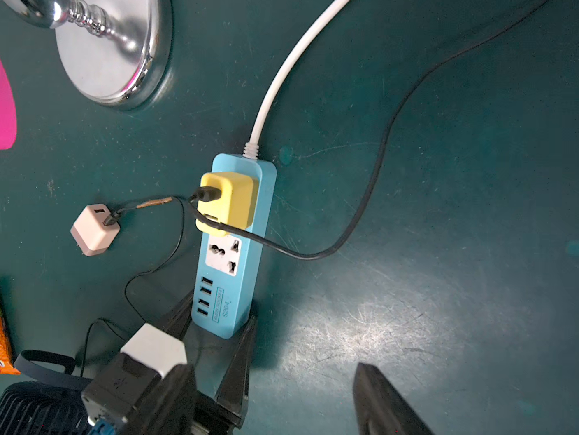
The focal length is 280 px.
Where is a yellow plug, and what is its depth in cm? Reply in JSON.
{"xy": [230, 210], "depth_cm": 20.6}
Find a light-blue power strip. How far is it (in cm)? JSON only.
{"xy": [222, 292], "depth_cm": 25.7}
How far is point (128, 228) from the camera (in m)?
0.342
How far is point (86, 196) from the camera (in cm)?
36.4
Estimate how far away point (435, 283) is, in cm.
22.0
